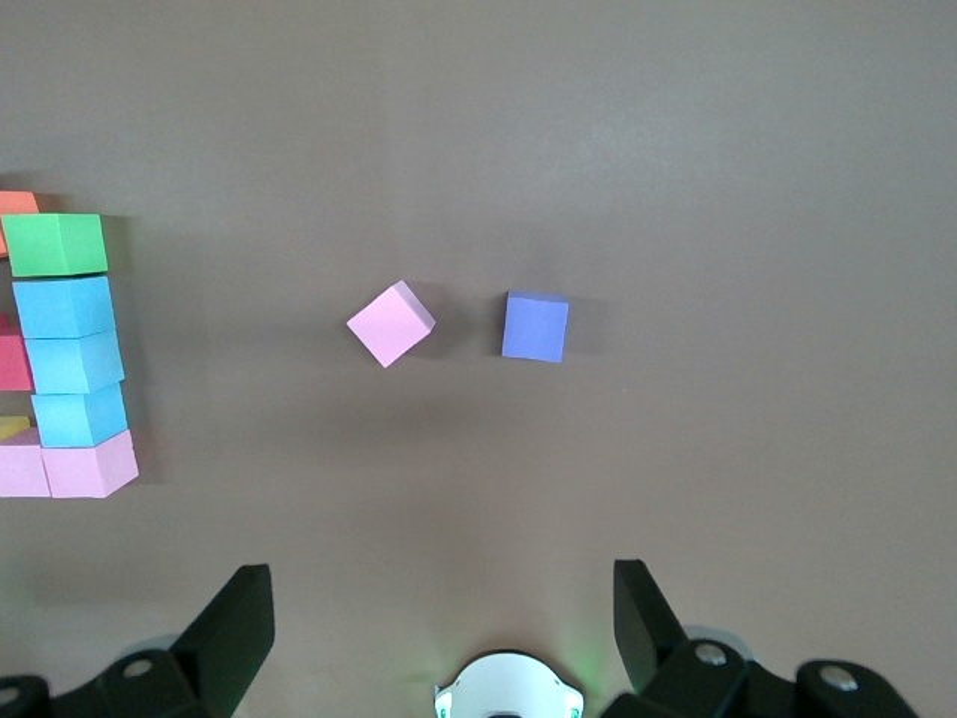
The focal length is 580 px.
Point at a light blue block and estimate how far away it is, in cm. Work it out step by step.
Pixel: (71, 419)
Endpoints: (77, 395), (84, 446)
Apparent size = sqrt((84 - 77)^2 + (446 - 395)^2) = 51 px
Actual size ≈ 5.6 cm
Depth = focal length * actual size / apparent size = 580 * 5.6 / 51 = 63.7 cm
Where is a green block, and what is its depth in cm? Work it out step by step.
Pixel: (48, 246)
Endpoints: (53, 214), (53, 275)
Apparent size = 275 - 214 = 61 px
Actual size ≈ 6.1 cm
Depth = focal length * actual size / apparent size = 580 * 6.1 / 61 = 58.0 cm
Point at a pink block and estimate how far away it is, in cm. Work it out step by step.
Pixel: (394, 322)
Endpoints: (374, 301), (410, 347)
Apparent size = sqrt((410 - 374)^2 + (347 - 301)^2) = 58 px
Actual size ≈ 5.7 cm
Depth = focal length * actual size / apparent size = 580 * 5.7 / 58 = 57.0 cm
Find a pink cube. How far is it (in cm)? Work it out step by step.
Pixel: (21, 455)
Endpoints: (25, 431), (25, 497)
Apparent size = 497 - 431 = 66 px
Actual size ≈ 7.4 cm
Depth = focal length * actual size / apparent size = 580 * 7.4 / 66 = 65.0 cm
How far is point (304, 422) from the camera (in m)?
0.67
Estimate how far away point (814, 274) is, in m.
0.60
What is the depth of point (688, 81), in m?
0.56
